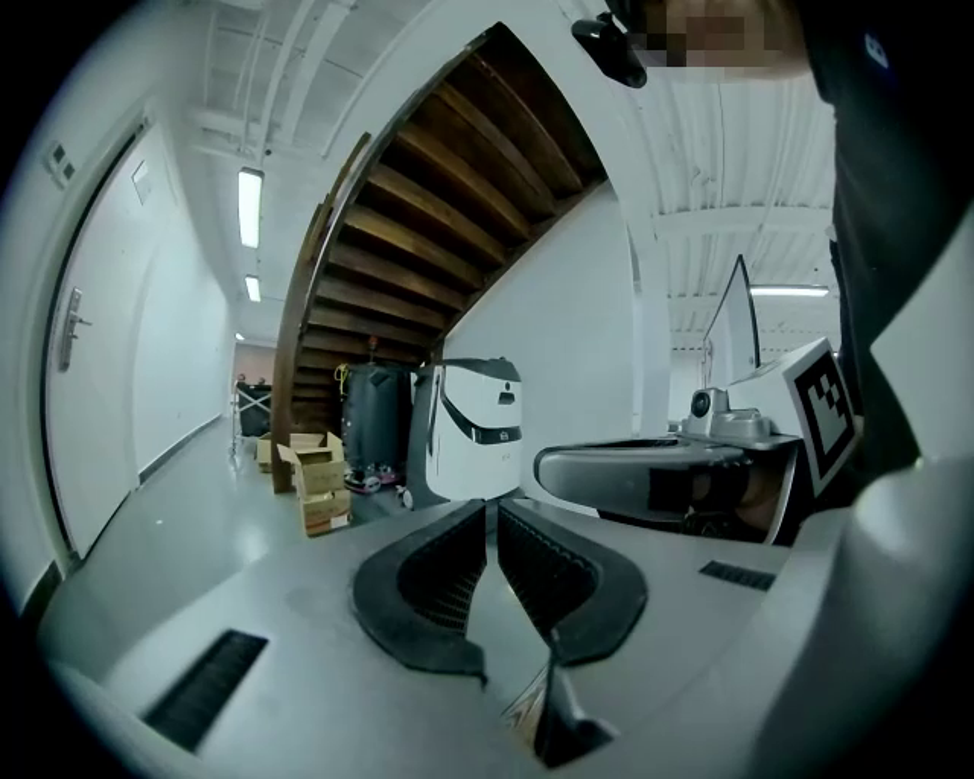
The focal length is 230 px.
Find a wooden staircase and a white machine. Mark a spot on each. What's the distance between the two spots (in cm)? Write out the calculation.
Wooden staircase: pixel (492, 195), depth ≈ 126.2 cm
White machine: pixel (464, 438), depth ≈ 125.3 cm
Difference in the image plane ≈ 157.5 cm
Depth difference = 126.2 - 125.3 = 0.9 cm
Distance = √(difference in the image plane² + depth difference²) = √(157.5² + 0.9²) = 157.5 cm
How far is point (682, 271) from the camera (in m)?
2.310
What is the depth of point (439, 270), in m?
1.672
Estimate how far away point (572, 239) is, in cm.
151.8
